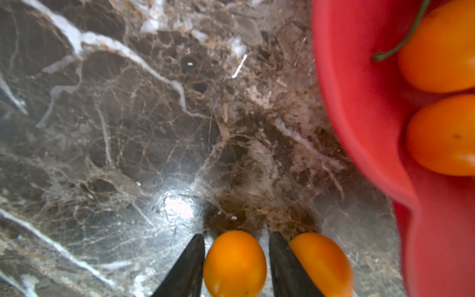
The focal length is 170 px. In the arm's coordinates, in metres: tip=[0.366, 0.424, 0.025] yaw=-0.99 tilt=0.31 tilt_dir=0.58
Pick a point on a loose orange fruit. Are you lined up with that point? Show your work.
Loose orange fruit: pixel (235, 264)
Where the gripper would land: (237, 242)
Error right in the image ≈ -0.001 m
Error up in the image ≈ 0.003 m
Image right, in the arm's axes = (cos(yaw), sin(yaw)) = (cos(-0.99), sin(-0.99)) = (0.549, -0.836)
Image up, in the arm's axes = (-sin(yaw), cos(yaw)) = (0.836, 0.549)
Move = error right · image right + error up · image up = -0.001 · (0.549, -0.836) + 0.003 · (0.836, 0.549) = (0.002, 0.002) m
New position = tip + move = (0.366, 0.424) + (0.002, 0.002) = (0.368, 0.426) m
Distance to move = √(0.002² + 0.002²) = 0.003 m
Lined up (within 0.02 m)? 0.003 < 0.02, so yes
